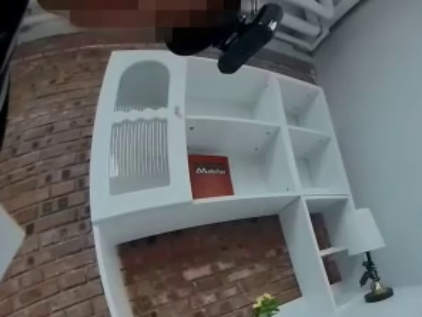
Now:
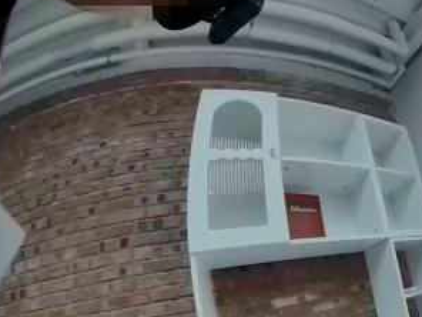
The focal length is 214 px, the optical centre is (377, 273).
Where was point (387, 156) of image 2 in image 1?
[302, 117]
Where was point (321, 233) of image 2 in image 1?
[229, 192]
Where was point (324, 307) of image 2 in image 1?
[239, 275]
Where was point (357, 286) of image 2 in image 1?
[273, 251]
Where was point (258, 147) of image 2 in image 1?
[163, 107]
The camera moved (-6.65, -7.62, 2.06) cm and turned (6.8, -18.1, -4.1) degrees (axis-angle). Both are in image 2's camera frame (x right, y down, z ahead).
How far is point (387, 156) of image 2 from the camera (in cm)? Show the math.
In image 1: (302, 117)
Lens distortion: too large to triangulate
Depth ≈ 121.7 cm
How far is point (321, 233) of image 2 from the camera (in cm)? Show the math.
In image 1: (229, 192)
Lens distortion: too large to triangulate
Depth ≈ 93.6 cm
